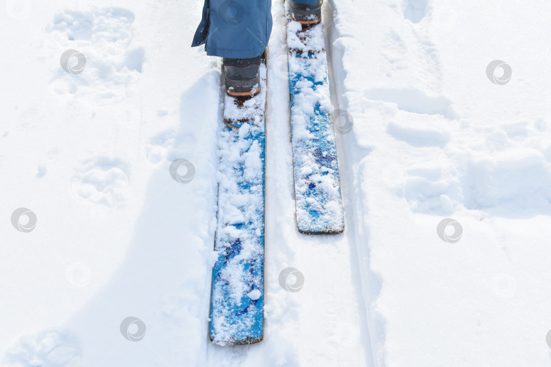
depth of the dark ski boot located at column 241, row 75
Approx. 1.28 metres.
Estimate how far from the lens the blue ski located at column 239, row 223 is.
Approx. 1.12 metres.
Which object lies further away from the lens, the surface at column 118, row 141 or the surface at column 477, row 41?
The surface at column 477, row 41.
What's the distance to the surface at column 335, row 156 from the camera position?
Approx. 1.23 metres.
In this picture, how far from the camera is the surface at column 174, row 127?
Approx. 1.17 metres.
